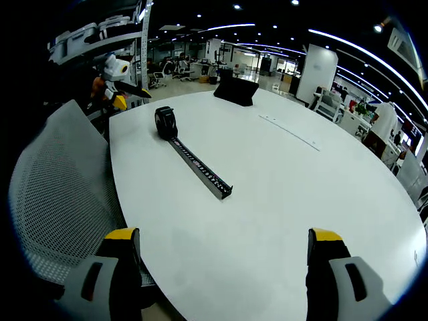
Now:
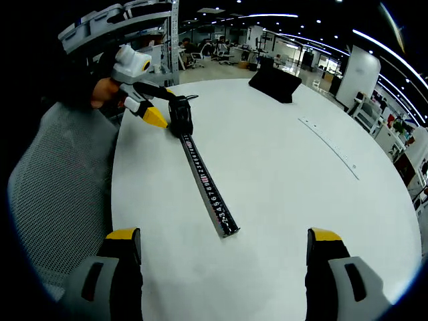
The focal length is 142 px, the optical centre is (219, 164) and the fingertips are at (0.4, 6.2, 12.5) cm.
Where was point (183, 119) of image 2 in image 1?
[170, 125]
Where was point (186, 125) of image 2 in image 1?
[172, 130]
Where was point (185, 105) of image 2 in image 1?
[171, 112]
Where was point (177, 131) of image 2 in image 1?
[165, 135]
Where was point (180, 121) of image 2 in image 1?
[167, 127]
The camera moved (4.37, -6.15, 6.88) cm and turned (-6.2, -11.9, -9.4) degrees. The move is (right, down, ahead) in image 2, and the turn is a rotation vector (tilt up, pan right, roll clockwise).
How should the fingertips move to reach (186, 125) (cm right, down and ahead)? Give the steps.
Same point in image 1: (172, 130)
Lens distortion: small
Corrected for the turn = (172, 130) rotated by (6.2, 11.9, 9.4) degrees = (209, 110)
Shift in x = 209 - 186 = 23 px
Pixels from centre = 209 - 219 = -10 px
Depth = (focal length · move right - pixels from centre · move ahead) / shift = (142 · 4.37 - (-10) · 6.88) / 23 = (620.54 - (-68.8)) / 23 = 689.34 / 23 = 30.0 cm
Right of the camera ≈ -7.3 cm
Down from the camera ≈ -8.6 cm
From the fingertips = (right, down, depth) - fingertips = (-7.3, -8.6, 30.0) - (0.4, 6.2, 12.5) = (-7.7, -14.8, 17.5) cm
Is that point where the fingertips would close? no
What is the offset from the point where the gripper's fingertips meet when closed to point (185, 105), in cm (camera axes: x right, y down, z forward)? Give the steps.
Same point in image 1: (171, 112)
Lens distortion: too large to triangulate
Depth ≈ 28.8 cm
Right of the camera ≈ -7.5 cm
Down from the camera ≈ -13.0 cm
From the fingertips = (right, down, depth) - fingertips = (-7.5, -13.0, 28.8) - (0.4, 6.2, 12.5) = (-7.9, -19.2, 16.3) cm
Is that point where the fingertips would close? no
